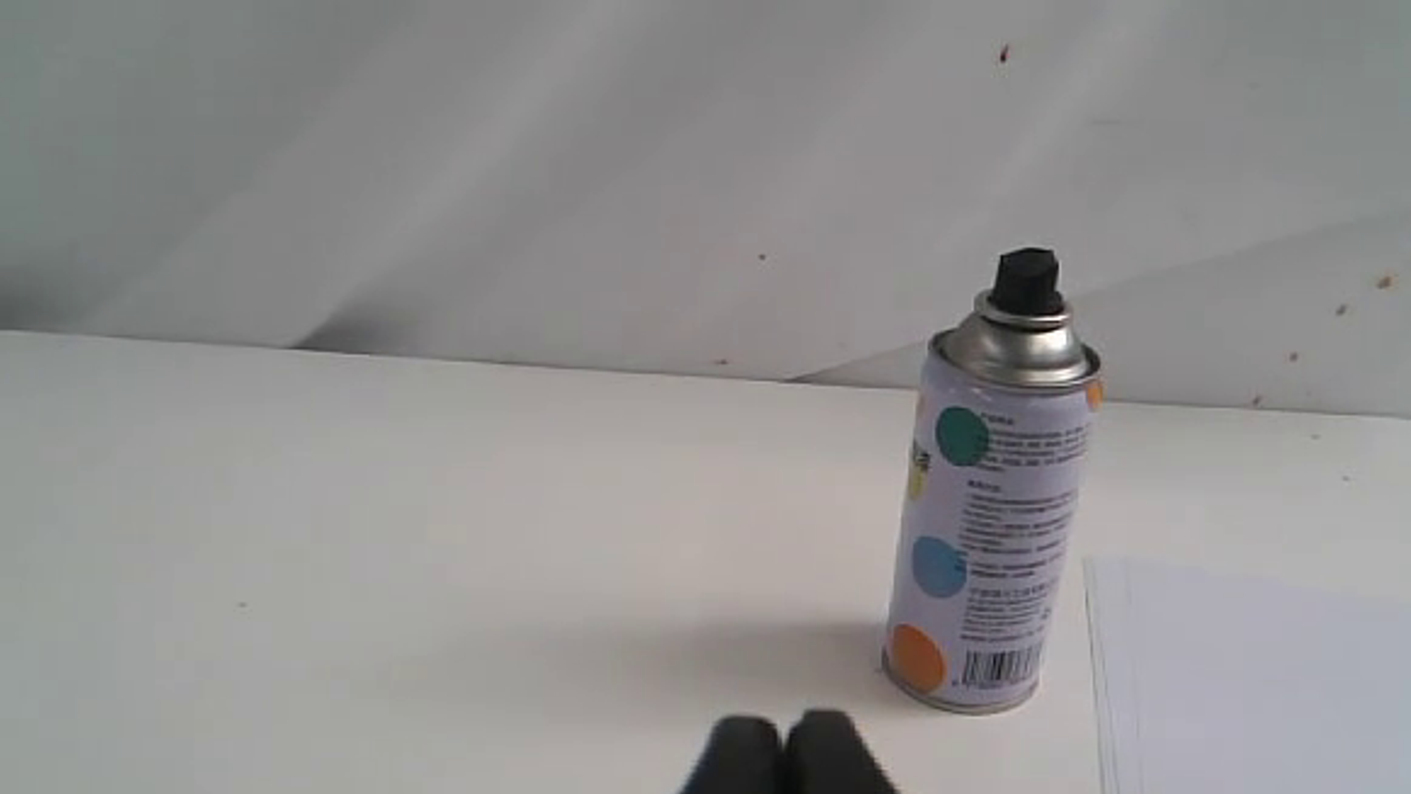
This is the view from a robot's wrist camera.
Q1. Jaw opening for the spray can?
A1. Around 5.7 centimeters

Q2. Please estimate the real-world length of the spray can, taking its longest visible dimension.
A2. Around 16.6 centimeters

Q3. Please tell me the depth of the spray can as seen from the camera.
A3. Around 40.0 centimeters

